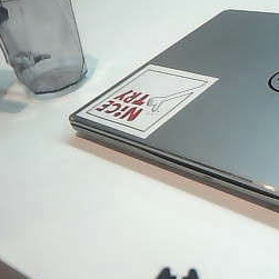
Quick one: depth of the point at (65, 101) in centimetres?
52.9cm

Estimate how far from the lens the cup at pixel (45, 37) is. Answer in centimetres.
50.8cm

Say which is more distant from the camera: the point at (191, 61) or the point at (239, 140).
The point at (191, 61)

Could you estimate how far the point at (141, 6) is from the camera in centimetres?
70.8cm

Tell me the distance from the camera to the point at (221, 233). Answer in centimetres.
31.0cm

Find the distance between the point at (29, 28) and the camera. Answer in centimetres.
50.4cm

Estimate the distance that separates the cup at pixel (45, 37) and the point at (65, 101). Answer in centimetres.
6.7cm

What's the camera's distance to the point at (136, 55) in centimetres?
57.2cm

